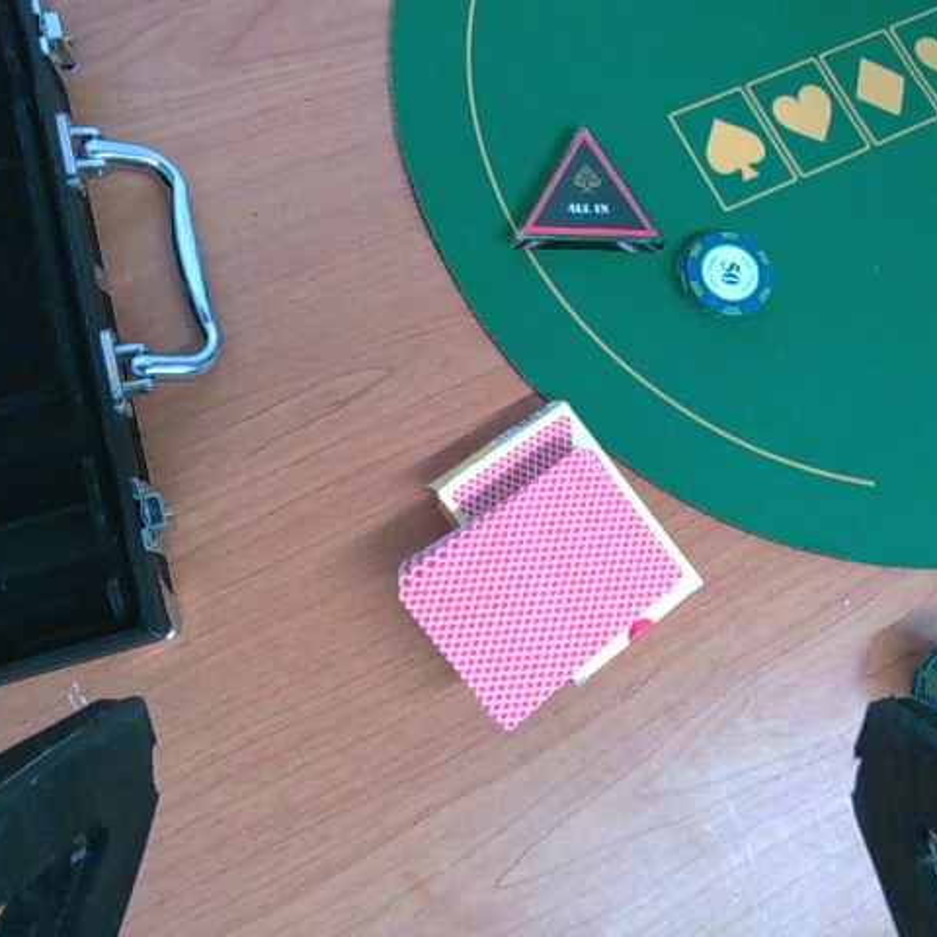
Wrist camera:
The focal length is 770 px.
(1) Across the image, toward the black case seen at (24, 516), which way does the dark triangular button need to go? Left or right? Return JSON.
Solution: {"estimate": "left"}
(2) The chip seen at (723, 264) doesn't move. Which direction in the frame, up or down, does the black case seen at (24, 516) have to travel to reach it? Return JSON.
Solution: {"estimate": "up"}
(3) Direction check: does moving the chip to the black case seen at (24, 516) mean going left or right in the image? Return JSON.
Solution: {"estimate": "left"}
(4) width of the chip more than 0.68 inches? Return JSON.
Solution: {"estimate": true}
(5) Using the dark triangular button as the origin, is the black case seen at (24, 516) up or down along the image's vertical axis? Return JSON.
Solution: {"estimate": "down"}
